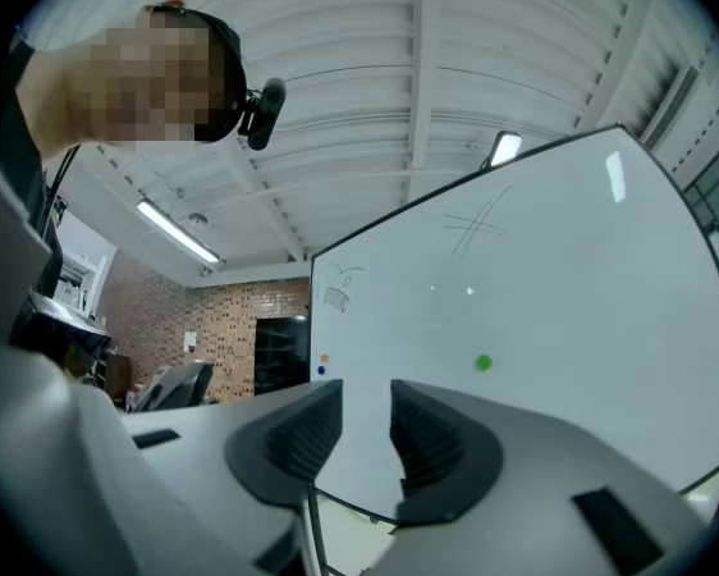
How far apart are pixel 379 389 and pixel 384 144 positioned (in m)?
1.816

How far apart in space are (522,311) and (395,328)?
297 mm

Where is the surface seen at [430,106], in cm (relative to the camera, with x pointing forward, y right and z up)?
(97.7, 47.5, 124.9)

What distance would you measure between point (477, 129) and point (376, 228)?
1.628m

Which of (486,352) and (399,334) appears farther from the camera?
(399,334)

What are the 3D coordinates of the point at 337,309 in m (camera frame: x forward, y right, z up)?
(0.654, -0.076, -0.072)

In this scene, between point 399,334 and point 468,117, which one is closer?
point 399,334

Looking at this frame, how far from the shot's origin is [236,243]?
2.759m

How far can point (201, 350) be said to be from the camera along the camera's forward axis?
2.711m

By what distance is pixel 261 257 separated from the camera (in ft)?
10.489

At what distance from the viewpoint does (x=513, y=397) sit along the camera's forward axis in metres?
0.280

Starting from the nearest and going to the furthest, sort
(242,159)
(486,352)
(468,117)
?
(486,352), (468,117), (242,159)

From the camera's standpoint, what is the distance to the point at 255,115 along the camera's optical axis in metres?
0.386

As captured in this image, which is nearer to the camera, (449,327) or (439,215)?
(449,327)

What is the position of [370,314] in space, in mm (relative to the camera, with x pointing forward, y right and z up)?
(557, 31, -76)

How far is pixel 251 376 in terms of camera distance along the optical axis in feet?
8.086

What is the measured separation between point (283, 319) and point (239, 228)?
1.633 meters

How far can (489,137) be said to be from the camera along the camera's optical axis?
126.7 centimetres

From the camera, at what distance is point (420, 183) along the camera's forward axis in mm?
1715

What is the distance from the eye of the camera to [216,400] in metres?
2.376

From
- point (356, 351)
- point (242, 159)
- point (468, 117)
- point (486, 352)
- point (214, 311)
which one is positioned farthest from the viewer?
point (214, 311)

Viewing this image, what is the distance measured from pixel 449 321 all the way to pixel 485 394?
17.2 cm

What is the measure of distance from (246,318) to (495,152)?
3565 mm
